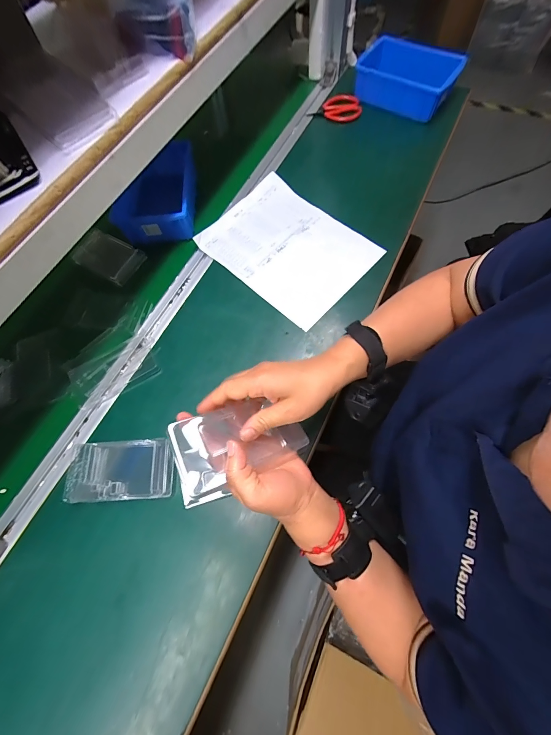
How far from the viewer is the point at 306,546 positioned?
11.92 inches

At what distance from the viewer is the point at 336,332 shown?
0.482 m

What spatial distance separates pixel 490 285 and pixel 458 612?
27.6cm

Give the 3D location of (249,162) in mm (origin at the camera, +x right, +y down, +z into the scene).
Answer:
(-86, -665, 981)

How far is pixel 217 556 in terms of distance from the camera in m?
0.388

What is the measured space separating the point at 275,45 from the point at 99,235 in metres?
0.615

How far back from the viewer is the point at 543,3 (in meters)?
1.545

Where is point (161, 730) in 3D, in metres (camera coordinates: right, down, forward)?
(-0.120, 0.382, 0.318)

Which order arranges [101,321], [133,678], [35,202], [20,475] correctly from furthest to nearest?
[101,321], [20,475], [133,678], [35,202]

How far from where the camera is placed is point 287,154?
768 mm

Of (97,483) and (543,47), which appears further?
(543,47)

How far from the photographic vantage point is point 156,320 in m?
0.515

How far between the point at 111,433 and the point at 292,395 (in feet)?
0.955

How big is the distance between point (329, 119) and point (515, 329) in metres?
0.691

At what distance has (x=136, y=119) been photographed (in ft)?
1.179

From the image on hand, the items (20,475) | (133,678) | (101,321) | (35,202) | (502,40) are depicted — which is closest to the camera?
(35,202)

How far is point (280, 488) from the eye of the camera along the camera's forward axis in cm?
28.2

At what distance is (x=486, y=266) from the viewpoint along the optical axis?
0.997 ft

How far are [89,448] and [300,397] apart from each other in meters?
0.309

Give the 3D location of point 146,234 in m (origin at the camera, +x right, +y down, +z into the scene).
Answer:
(-0.234, -0.241, 0.547)

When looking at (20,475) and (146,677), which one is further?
(20,475)

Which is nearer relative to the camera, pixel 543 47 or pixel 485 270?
pixel 485 270

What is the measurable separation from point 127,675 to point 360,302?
590 mm
